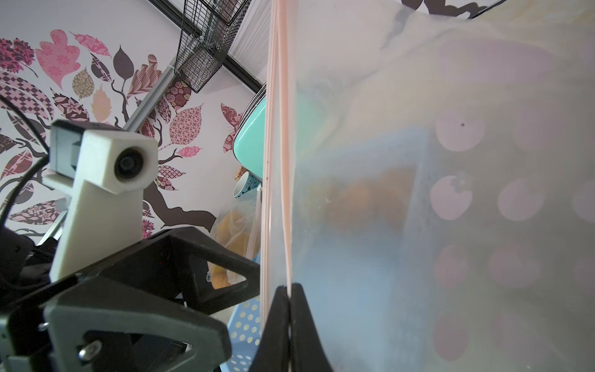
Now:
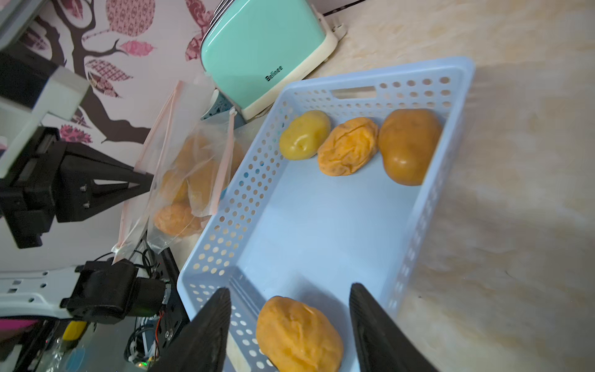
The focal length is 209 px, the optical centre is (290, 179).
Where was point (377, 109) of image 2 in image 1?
[374, 170]
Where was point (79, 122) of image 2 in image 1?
[146, 214]
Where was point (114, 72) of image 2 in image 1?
[173, 172]
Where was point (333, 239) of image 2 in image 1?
[354, 295]
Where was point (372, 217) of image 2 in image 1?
[386, 269]
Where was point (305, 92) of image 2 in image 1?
[313, 164]
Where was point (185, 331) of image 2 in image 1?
on the gripper
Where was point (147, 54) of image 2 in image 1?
[195, 154]
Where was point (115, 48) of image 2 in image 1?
[174, 155]
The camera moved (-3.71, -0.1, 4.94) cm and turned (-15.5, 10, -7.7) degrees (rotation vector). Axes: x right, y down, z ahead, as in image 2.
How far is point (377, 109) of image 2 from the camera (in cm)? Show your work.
Match in image 1: (374, 170)
Lens distortion: small
Without the rotation = (374, 170) rotated by (15.5, -10, 7.7) degrees = (341, 122)
Disparity in x = 341 − 377 = -36 px
Pixels from centre = 341 − 290 = 51 px
Depth = (focal length × move right − pixels from centre × move ahead) / disparity = (209 × (-3.71) − 51 × 4.94) / (-36) = (-775.39 − 251.94) / (-36) = -1027.33 / (-36) = 28.5 cm
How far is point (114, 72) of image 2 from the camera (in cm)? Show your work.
Match in image 1: (173, 172)
Lens distortion: small, but non-square pixels can throw off triangulation
Depth ≈ 53.7 cm
